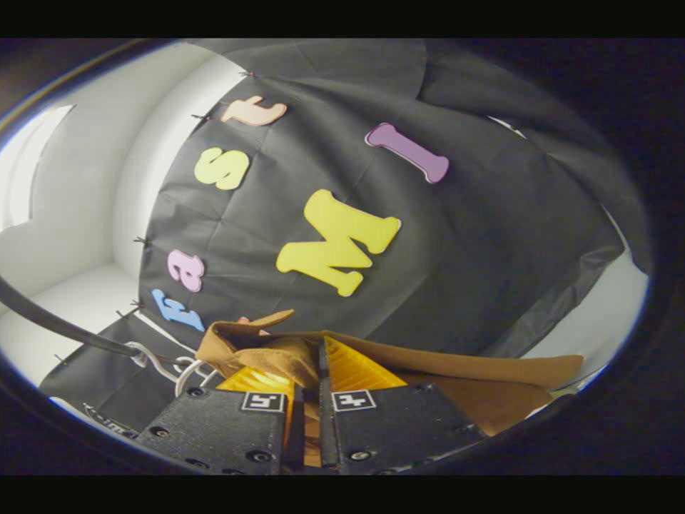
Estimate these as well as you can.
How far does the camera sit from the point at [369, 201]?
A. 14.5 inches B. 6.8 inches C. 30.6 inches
C
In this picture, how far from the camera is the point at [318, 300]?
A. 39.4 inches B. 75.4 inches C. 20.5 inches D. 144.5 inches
A
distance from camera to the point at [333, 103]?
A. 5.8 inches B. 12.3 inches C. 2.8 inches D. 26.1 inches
D
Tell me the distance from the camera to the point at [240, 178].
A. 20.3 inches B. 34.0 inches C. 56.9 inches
B
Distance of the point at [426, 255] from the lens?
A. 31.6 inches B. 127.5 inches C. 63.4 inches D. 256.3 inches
A
